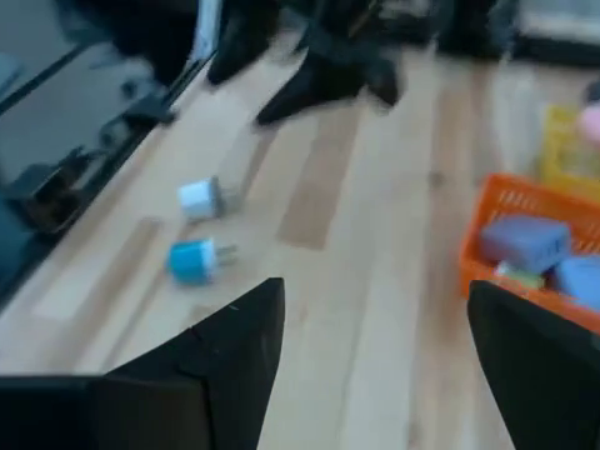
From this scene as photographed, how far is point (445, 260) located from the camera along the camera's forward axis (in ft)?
1.153

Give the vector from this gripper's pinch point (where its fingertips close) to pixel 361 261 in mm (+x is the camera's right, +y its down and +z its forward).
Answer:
(34, 13, 247)

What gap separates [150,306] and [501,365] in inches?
11.90

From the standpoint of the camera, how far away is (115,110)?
1.663 ft

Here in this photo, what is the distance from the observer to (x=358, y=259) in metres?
0.357

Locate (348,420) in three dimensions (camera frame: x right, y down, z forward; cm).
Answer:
(3.3, 13.2, 27.1)

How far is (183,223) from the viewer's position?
392 millimetres

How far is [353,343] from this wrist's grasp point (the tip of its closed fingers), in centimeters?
21.2

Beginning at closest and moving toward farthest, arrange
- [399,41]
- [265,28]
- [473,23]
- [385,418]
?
1. [385,418]
2. [265,28]
3. [473,23]
4. [399,41]

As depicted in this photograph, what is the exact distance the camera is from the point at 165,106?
505 millimetres

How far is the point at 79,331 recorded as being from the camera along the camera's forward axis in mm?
325

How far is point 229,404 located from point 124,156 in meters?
0.436

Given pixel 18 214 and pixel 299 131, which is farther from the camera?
pixel 299 131

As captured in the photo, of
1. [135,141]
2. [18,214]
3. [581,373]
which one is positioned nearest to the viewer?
[581,373]

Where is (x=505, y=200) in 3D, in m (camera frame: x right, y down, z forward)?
(0.187, -0.022, 0.354)

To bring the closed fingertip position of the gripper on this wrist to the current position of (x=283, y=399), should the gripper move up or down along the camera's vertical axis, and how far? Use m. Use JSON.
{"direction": "down", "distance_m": 0.102}

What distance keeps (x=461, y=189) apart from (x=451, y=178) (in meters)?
0.018

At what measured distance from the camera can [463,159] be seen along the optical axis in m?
0.438

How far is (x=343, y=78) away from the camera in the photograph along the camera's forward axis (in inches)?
11.69

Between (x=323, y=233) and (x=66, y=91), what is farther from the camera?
(x=66, y=91)

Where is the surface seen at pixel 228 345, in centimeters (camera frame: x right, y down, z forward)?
(-1.2, 2.0, 7.0)

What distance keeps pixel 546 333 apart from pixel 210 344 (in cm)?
6.0

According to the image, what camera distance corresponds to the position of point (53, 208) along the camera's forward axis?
1.206 ft

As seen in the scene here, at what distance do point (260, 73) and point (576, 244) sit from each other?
1.435ft

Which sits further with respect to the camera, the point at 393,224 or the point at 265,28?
the point at 393,224

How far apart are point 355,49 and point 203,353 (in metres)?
0.257

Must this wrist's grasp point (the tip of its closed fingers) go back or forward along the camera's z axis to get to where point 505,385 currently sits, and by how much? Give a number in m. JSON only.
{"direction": "back", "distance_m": 0.025}
